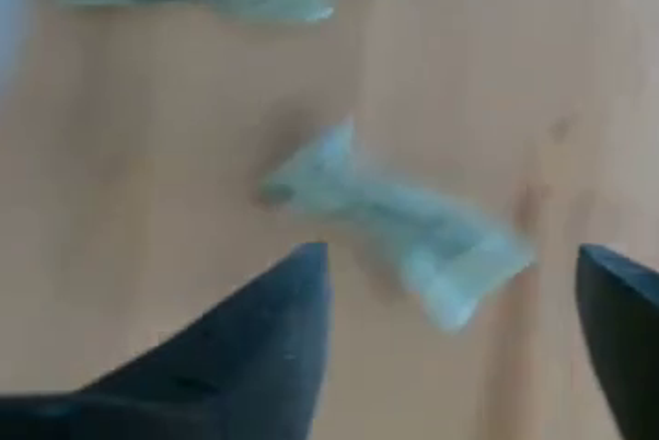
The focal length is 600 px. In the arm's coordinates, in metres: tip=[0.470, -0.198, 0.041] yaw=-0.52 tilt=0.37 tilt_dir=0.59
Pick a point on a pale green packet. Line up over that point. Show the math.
Pale green packet: at (453, 251)
Spot straight below the gripper: (420, 234)
Offset right in the picture ~ 0.009 m
Offset up in the picture ~ -0.004 m
Picture right, in the arm's axes = (cos(yaw), sin(yaw)) = (cos(-0.52), sin(-0.52)) = (0.868, -0.497)
Picture up, in the arm's axes = (-sin(yaw), cos(yaw)) = (0.497, 0.868)
Move = offset right * picture right + offset up * picture up = 0.009 * (0.868, -0.497) + (-0.004) * (0.497, 0.868) = (0.006, -0.008) m
New position = tip + move = (0.470, -0.198) + (0.006, -0.008) = (0.476, -0.206) m
Distance to move = sqrt(0.006**2 + (-0.008)**2) = 0.010 m
Lined up before the move (within 0.02 m)? 0.010 < 0.02, so yes
